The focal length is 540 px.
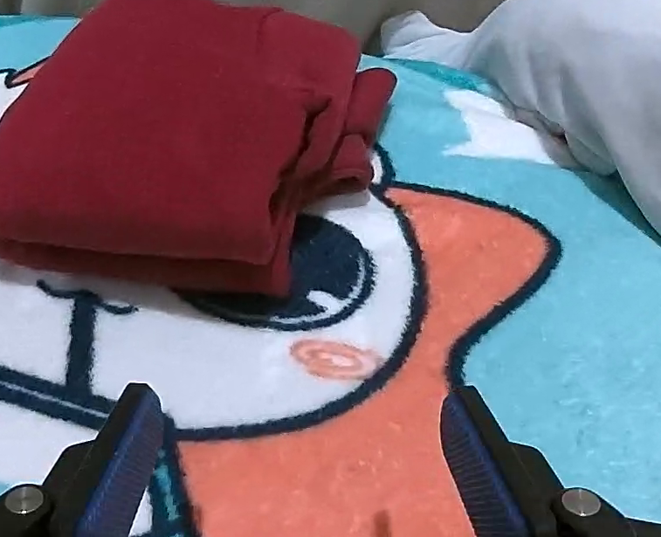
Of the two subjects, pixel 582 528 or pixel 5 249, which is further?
pixel 5 249

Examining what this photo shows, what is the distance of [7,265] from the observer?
256 mm

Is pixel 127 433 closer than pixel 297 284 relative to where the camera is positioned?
Yes

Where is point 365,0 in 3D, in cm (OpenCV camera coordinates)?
(3.2, -22.9, 41.8)

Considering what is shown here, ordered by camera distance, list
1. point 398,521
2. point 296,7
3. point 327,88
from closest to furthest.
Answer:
point 398,521
point 327,88
point 296,7

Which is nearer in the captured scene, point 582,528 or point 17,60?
point 582,528

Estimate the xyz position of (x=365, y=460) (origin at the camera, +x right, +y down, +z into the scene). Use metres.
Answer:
(0.016, 0.085, 0.227)

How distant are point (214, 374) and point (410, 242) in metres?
0.135

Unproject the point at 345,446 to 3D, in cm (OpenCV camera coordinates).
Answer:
(0.7, 7.9, 22.9)

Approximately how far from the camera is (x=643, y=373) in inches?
10.44

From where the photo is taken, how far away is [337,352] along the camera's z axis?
25.7 cm

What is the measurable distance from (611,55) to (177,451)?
0.347 metres

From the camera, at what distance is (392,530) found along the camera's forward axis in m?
0.208

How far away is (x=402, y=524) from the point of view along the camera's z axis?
0.210 meters

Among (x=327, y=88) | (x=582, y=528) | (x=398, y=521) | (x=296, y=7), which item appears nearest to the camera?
(x=582, y=528)

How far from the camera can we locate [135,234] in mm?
232

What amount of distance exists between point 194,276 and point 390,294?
0.335 ft

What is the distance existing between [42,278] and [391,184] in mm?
215

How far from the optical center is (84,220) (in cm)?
22.9

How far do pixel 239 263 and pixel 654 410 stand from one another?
0.780ft

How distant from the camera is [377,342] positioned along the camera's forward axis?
0.264 meters

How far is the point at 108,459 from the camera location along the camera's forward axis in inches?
3.32

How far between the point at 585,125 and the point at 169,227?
288 millimetres
